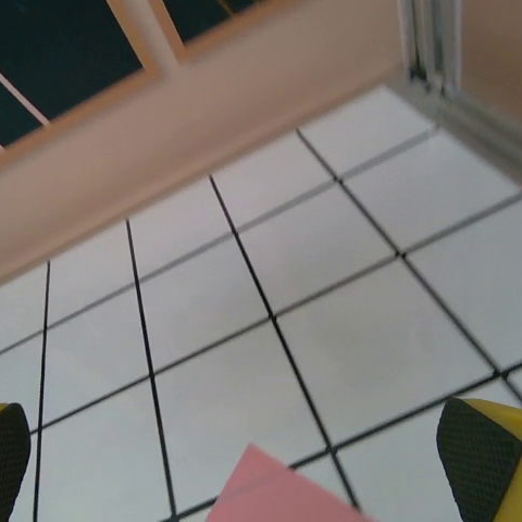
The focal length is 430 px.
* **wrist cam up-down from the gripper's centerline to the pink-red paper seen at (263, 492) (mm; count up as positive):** -150
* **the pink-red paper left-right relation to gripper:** right
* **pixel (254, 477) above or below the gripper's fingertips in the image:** below
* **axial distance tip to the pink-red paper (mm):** 91
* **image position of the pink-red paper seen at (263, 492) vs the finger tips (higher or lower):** lower
